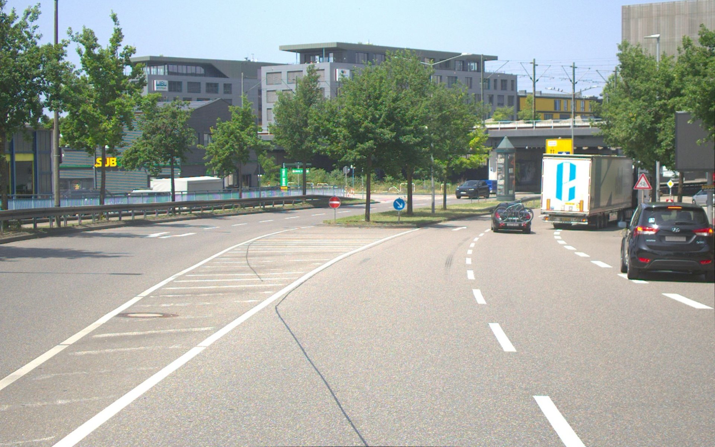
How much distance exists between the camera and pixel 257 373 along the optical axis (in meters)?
11.3

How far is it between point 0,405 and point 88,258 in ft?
65.4

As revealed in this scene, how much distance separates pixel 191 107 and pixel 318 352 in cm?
5297

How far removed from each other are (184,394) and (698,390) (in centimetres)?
420

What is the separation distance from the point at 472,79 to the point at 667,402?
6544 cm

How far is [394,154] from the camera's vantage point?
62762 mm

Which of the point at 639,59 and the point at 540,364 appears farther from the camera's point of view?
the point at 639,59

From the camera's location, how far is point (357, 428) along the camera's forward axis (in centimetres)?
867

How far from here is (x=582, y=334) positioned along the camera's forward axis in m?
14.9

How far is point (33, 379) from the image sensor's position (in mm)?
10698

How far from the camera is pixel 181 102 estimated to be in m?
65.6

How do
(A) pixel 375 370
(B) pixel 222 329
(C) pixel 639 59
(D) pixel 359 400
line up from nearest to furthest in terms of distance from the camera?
(D) pixel 359 400, (A) pixel 375 370, (B) pixel 222 329, (C) pixel 639 59

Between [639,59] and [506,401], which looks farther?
[639,59]

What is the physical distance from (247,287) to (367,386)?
11.1 metres

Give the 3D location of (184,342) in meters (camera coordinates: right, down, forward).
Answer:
(-1.81, 1.30, 13.51)

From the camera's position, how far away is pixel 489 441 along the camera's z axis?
8346 mm

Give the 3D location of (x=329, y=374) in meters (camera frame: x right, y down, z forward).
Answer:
(-0.23, 1.38, 11.36)

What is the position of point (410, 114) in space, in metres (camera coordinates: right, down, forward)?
(2.71, -5.13, 62.79)

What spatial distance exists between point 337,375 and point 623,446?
365 centimetres

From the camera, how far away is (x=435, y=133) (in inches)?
2477

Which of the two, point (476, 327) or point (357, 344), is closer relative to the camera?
point (357, 344)

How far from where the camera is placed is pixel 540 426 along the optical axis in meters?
8.86

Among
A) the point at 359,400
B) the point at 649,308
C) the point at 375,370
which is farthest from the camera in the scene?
the point at 649,308
